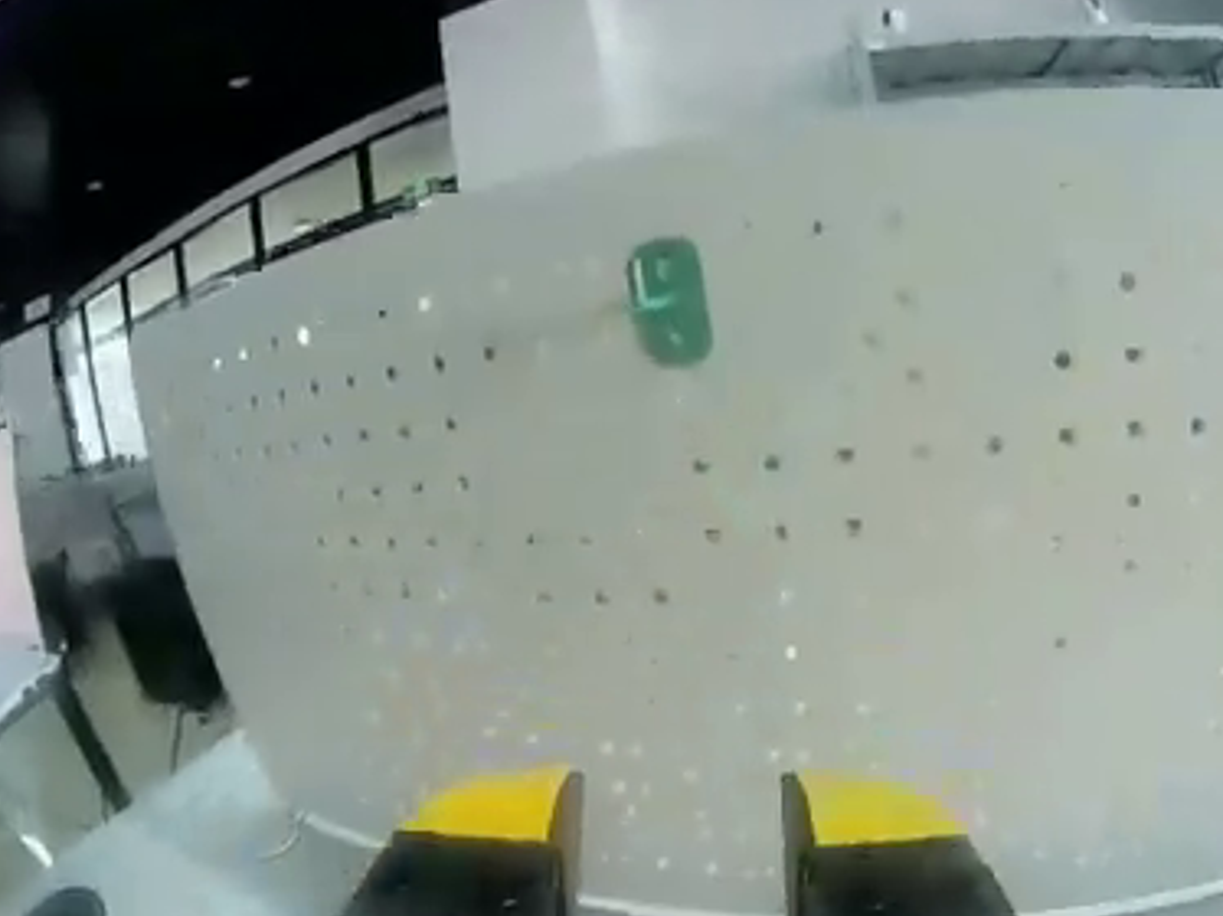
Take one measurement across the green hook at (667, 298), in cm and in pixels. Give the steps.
True span ~ 4.3 cm
Edge pixels: (658, 241), (678, 364)
Span in pixels = sqrt((678 - 658)**2 + (364 - 241)**2) = 125 px
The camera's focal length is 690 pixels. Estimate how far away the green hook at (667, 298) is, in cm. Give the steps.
Distance from the camera = focal length * true span / span in pixels = 690 * 4.3 / 125 = 23.7 cm
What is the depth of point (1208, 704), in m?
0.207
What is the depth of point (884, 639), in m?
0.241
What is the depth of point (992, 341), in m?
0.206
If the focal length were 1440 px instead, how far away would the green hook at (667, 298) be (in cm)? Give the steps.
Distance from the camera = focal length * true span / span in pixels = 1440 * 4.3 / 125 = 49.5 cm
